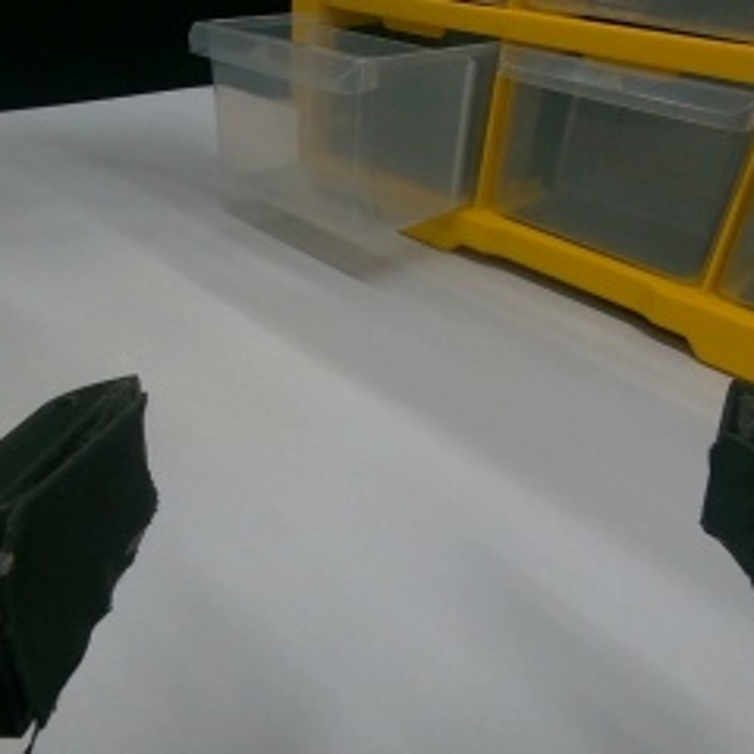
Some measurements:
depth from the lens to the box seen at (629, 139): 11.4 inches
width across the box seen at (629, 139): 4.1 inches
